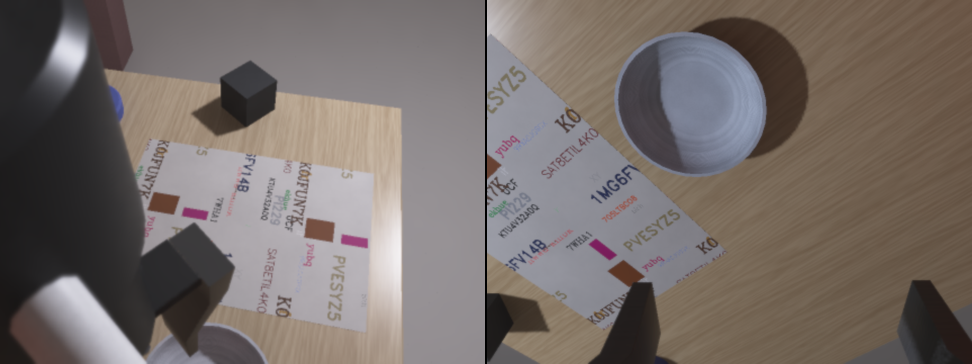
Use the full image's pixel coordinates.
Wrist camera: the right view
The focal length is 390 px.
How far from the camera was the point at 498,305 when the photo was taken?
48.2cm

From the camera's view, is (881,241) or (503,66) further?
(881,241)

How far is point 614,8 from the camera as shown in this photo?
1.025ft

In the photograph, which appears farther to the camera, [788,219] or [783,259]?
[783,259]

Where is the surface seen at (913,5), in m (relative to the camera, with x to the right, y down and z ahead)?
(0.146, -0.140, 0.298)

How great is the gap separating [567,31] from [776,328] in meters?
0.41

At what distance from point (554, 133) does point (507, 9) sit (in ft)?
0.35

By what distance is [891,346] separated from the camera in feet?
5.50

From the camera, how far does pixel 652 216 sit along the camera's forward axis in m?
0.41

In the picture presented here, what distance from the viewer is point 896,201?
0.39 metres

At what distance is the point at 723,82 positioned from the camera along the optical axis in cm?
33.4

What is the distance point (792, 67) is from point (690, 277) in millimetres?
267

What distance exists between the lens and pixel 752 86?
0.32m

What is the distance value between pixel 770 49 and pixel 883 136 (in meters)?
0.14

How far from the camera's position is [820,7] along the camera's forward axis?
30.3 centimetres

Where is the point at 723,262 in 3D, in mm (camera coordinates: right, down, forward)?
(-7, 92, 444)

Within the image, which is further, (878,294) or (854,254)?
(878,294)
